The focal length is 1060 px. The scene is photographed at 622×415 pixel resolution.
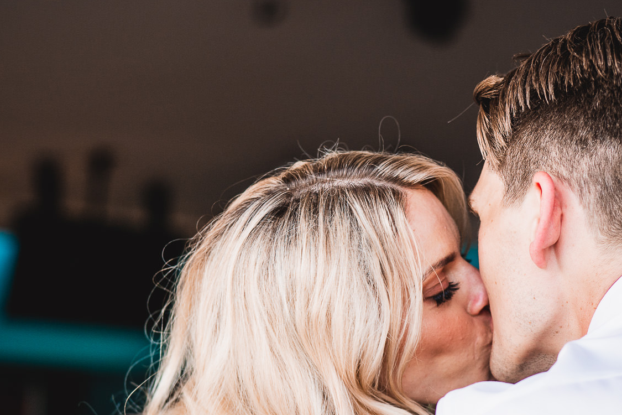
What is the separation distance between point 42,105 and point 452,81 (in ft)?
8.18

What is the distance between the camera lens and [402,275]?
1601mm

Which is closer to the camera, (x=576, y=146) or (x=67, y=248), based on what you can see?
(x=576, y=146)

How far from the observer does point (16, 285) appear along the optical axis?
646 cm

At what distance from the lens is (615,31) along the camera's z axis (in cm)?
126

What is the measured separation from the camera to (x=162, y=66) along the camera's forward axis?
6.04 meters

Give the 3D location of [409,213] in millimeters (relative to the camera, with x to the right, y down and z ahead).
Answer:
(155, 10, 1656)

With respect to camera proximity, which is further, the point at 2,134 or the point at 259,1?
the point at 2,134

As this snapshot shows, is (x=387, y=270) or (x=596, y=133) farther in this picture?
(x=387, y=270)

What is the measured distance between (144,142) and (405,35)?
2165 mm

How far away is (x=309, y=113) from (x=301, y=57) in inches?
27.4

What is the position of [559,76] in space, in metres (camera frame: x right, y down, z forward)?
(0.30, -0.16, 1.29)

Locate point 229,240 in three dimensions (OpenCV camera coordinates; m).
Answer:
(-0.13, 0.05, 1.70)

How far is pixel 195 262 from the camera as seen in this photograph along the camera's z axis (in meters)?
1.84

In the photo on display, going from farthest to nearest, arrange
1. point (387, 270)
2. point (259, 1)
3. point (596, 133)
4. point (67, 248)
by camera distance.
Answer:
point (67, 248) > point (259, 1) > point (387, 270) > point (596, 133)

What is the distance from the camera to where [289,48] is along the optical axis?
18.8 feet

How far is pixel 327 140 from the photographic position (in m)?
6.38

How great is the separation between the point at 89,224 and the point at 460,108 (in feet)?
8.05

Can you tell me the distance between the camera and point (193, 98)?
6.38 metres

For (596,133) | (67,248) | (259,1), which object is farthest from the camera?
(67,248)

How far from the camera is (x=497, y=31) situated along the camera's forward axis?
5370 millimetres

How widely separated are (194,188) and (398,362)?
618 centimetres

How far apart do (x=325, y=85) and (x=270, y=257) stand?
4.54 m
